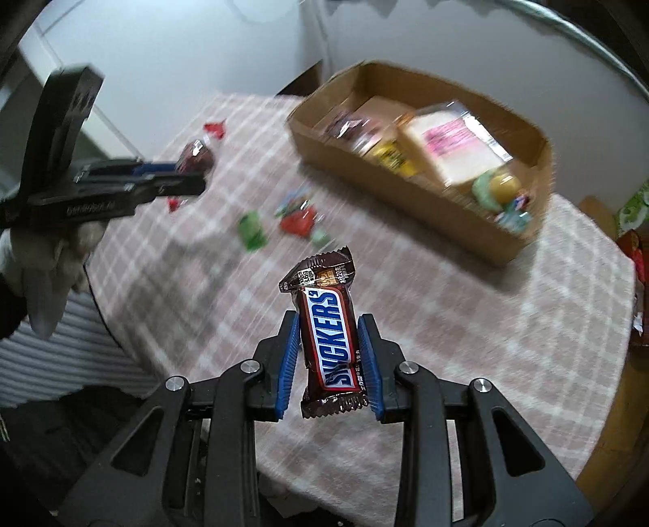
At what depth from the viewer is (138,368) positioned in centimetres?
21.1

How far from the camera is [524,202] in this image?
178 mm

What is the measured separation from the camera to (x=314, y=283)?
4.95 inches

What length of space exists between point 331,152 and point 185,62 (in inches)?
16.39

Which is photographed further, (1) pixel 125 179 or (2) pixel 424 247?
(2) pixel 424 247

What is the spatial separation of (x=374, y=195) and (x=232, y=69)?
0.490 meters

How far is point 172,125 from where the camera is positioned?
0.386 metres

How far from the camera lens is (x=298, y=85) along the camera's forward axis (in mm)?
743

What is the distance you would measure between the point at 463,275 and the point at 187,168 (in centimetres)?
25.3

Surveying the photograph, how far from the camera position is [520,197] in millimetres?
178

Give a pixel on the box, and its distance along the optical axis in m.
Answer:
(406,178), 0.179 m

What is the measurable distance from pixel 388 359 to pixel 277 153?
0.932 ft

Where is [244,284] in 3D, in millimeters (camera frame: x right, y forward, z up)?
(-79, 235, -28)

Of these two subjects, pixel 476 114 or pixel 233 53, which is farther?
pixel 233 53

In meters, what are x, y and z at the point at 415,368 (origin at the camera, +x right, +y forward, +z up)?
(0.031, 0.077, -0.039)

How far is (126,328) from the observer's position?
0.240 m

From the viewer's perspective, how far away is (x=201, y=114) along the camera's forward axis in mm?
390

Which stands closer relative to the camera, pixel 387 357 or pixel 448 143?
pixel 387 357

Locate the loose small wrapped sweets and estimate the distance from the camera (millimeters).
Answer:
(299, 222), 235 millimeters
